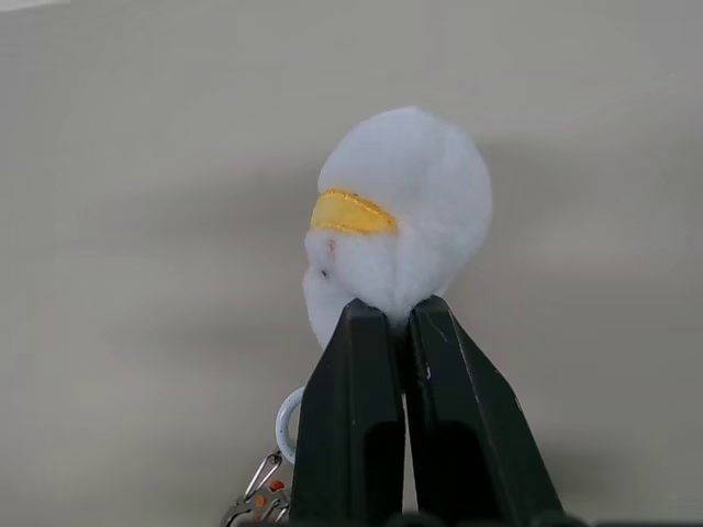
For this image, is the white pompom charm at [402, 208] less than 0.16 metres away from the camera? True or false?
True
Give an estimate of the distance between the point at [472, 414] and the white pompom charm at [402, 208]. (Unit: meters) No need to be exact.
~0.04 metres
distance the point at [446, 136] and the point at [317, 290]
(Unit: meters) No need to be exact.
~0.04 metres
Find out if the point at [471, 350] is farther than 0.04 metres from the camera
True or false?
True
